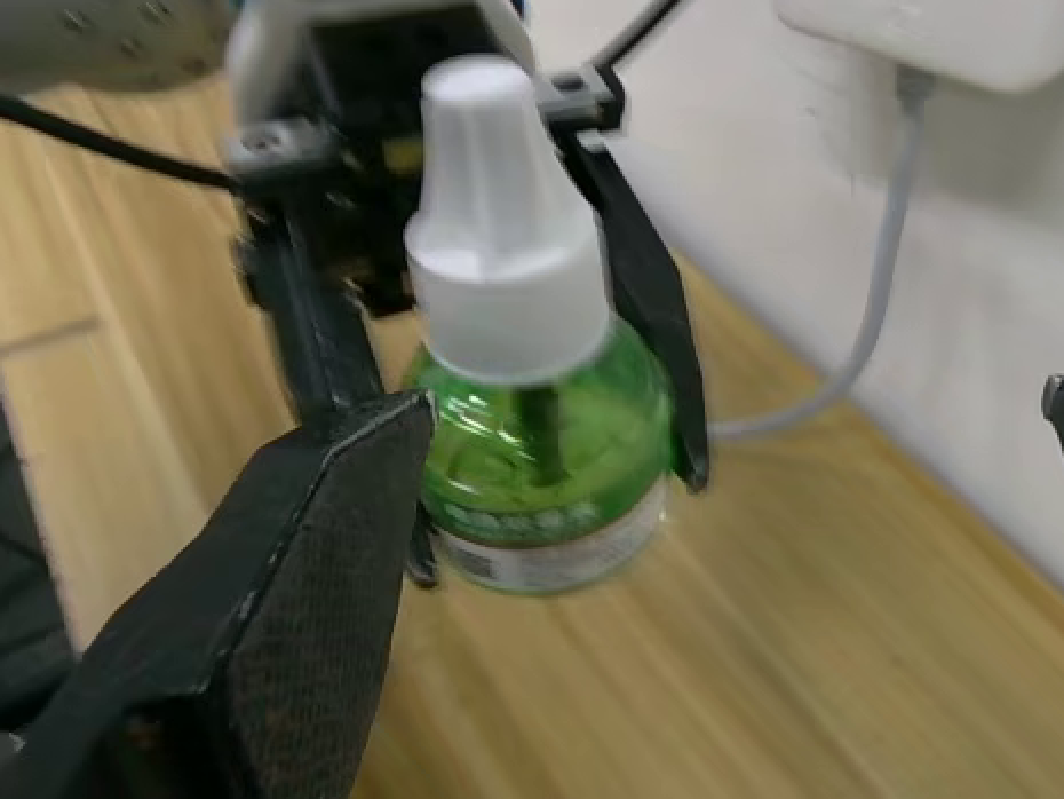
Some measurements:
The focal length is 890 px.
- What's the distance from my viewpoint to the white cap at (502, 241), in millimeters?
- I'd say 119 millimeters.
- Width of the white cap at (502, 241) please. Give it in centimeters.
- Approximately 2.6 centimeters.
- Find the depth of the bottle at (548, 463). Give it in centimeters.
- About 13.5 centimeters from the camera.
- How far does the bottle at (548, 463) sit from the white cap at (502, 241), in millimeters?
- Around 36 millimeters, point to point.
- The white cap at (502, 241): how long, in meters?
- 0.046 meters or so.
